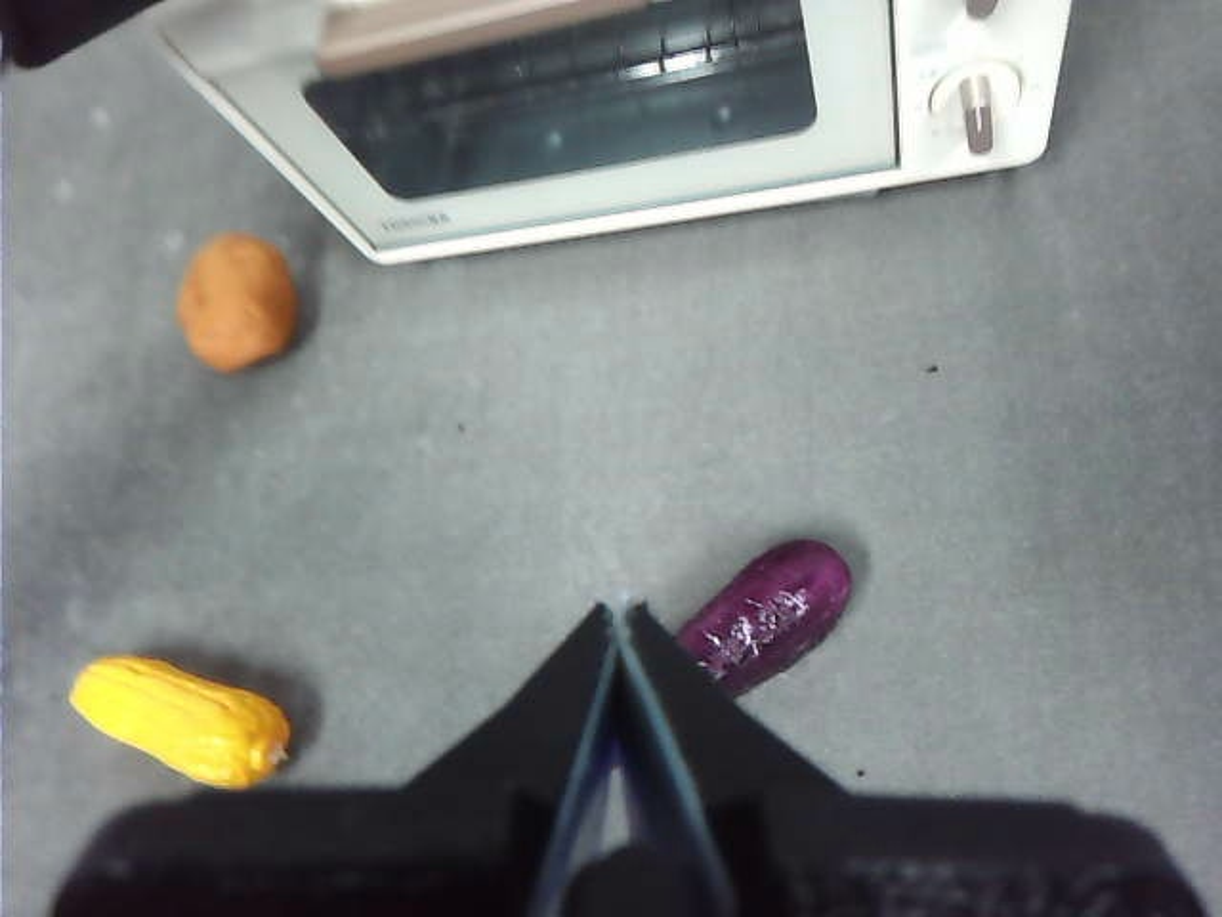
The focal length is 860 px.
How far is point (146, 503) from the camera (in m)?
0.52
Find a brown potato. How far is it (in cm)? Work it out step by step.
Location: (235, 297)
Endpoints: (214, 239), (257, 359)
Apparent size = √((257 − 214)² + (359 − 239)²) = 127 px
True size ≈ 7.9 cm
Distance = focal length × true size / apparent size = 860 × 7.9 / 127 = 53.5 cm
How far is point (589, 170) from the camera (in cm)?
43.0
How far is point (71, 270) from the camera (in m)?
0.62
